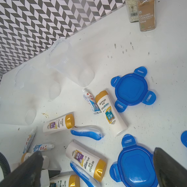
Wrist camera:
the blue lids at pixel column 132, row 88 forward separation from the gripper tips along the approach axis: 8.1in.
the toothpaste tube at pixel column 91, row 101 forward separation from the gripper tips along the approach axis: 8.8in.
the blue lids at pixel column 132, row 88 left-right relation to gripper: Right.
